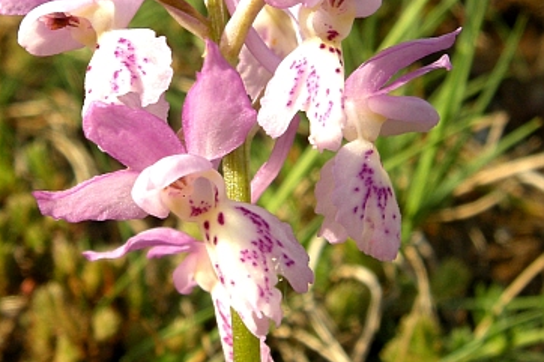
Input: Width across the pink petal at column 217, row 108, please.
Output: 0.7 centimeters
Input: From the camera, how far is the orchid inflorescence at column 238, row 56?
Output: 15.0 centimeters
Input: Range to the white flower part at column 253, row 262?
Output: 14.0 centimeters
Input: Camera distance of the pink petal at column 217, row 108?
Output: 14.0 centimeters
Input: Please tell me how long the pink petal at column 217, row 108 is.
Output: 1.1 centimeters
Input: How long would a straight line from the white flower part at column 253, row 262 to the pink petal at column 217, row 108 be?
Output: 1.5 centimeters
